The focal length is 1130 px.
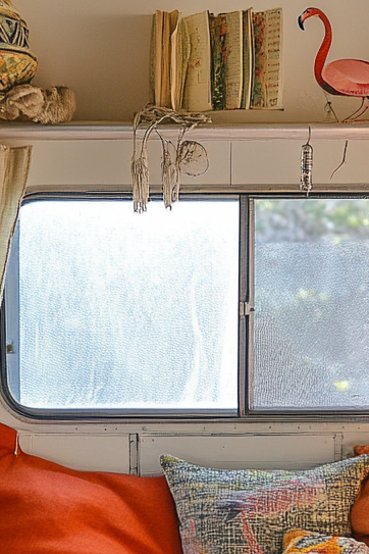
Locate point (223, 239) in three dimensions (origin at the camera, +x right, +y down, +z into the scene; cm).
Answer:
(13, -12, 379)

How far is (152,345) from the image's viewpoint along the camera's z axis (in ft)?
12.4

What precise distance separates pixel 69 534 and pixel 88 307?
0.76 m

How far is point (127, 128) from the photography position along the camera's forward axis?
3.61m

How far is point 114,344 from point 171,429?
0.34 meters

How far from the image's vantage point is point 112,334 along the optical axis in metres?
3.79

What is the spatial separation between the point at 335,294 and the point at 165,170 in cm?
69

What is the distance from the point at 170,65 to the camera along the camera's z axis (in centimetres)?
357

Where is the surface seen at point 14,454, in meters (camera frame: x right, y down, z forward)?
(-0.56, 0.58, 3.72)

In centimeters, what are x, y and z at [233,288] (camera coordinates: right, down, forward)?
(16, 4, 378)

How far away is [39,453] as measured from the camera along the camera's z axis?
377 cm

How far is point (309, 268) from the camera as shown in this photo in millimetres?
3755

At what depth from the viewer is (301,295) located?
3753 millimetres

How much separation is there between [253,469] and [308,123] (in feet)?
3.72

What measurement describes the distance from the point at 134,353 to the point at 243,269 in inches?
18.0

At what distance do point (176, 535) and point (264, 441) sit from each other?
43cm

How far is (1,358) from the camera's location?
3.78 m

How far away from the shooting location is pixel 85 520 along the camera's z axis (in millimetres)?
3534
